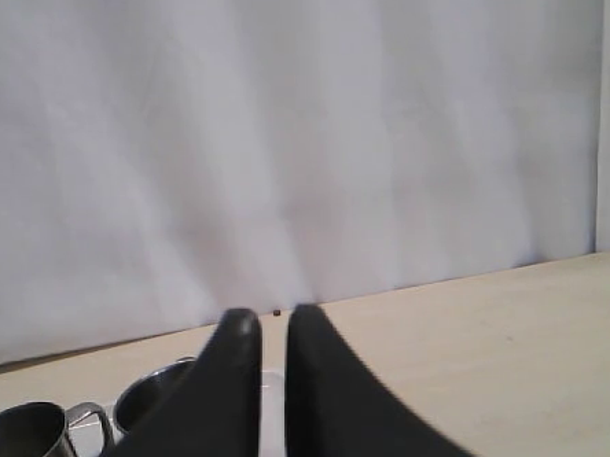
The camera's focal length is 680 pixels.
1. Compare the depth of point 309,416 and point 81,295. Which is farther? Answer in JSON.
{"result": "point 81,295"}
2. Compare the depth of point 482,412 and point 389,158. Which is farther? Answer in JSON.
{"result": "point 389,158"}
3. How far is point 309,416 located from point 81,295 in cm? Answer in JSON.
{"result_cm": 67.2}
